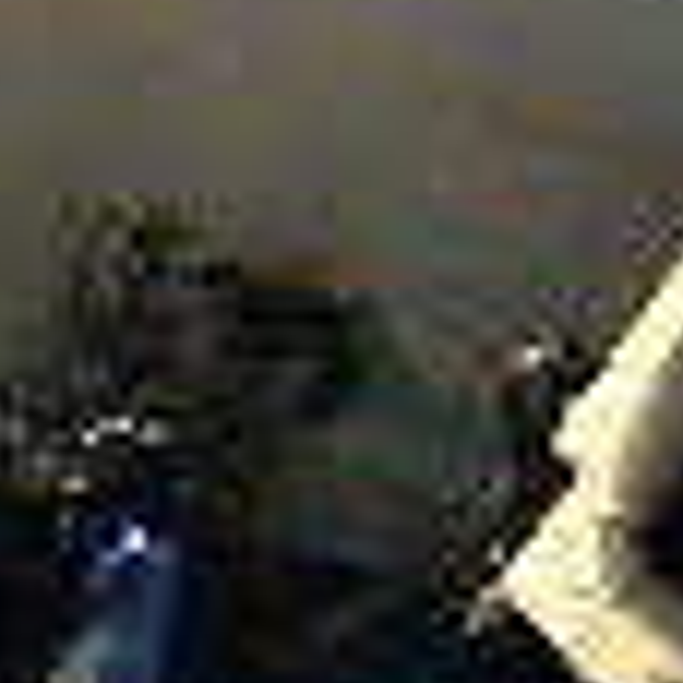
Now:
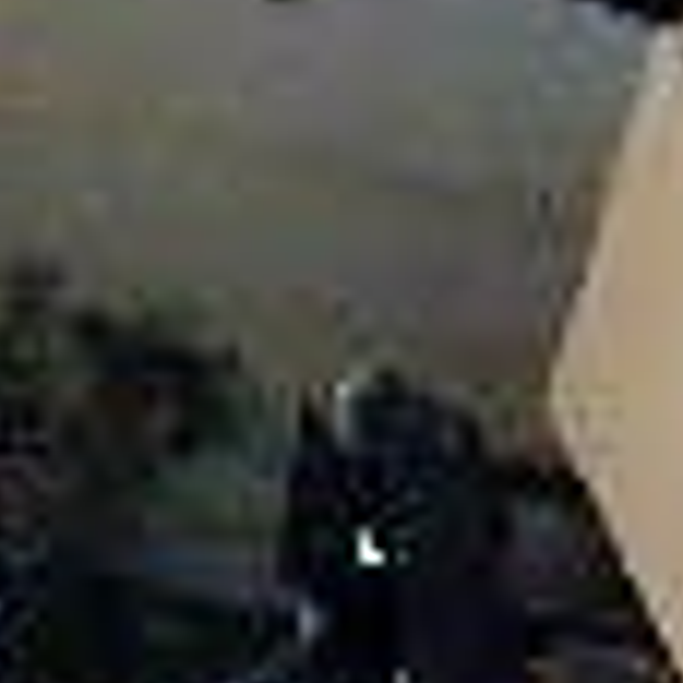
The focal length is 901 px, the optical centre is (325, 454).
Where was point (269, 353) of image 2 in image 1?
[416, 300]
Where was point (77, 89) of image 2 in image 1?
[214, 20]
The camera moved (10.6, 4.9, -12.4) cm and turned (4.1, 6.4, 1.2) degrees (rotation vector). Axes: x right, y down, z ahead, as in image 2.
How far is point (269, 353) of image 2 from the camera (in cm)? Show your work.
In image 1: (416, 300)
Lens distortion: small
Without the rotation = (416, 300) rotated by (-4.1, -6.4, -1.2) degrees = (312, 366)
Disparity in x = 312 - 269 = 43 px
Pixels from centre = 312 - 325 = -13 px
Depth = (focal length * move right - pixels from centre * move ahead) / disparity = (901 * 10.6 - (-13) * (-12.4)) / 43 = (9550.6 - 161.2) / 43 = 9389.4 / 43 = 218.4 cm
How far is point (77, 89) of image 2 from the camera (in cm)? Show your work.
In image 1: (214, 20)
Lens distortion: too large to triangulate
Depth by eye: about 183.5 cm
